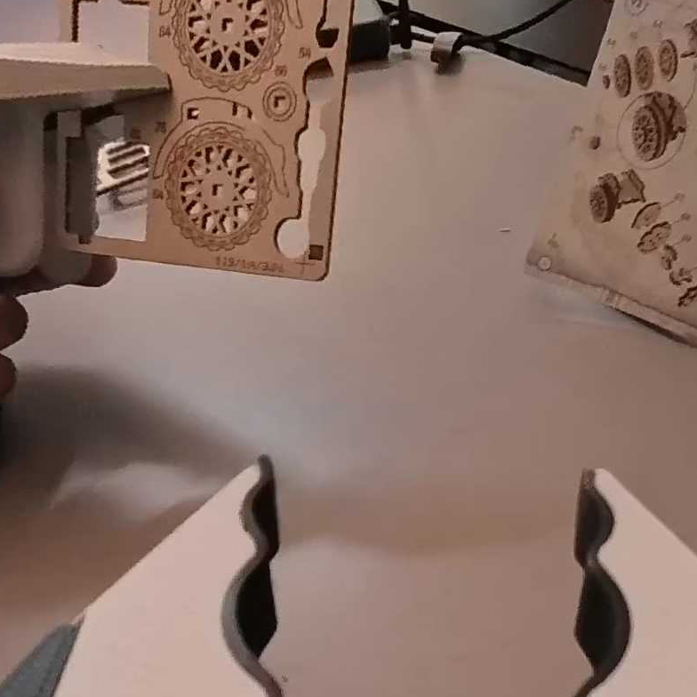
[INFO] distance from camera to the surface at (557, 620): 198mm
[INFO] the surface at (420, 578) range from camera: 217mm
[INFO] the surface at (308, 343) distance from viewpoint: 314mm
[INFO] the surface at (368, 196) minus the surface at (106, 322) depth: 55mm
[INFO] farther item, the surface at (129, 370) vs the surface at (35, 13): the surface at (35, 13)
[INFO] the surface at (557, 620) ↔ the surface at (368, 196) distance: 257mm
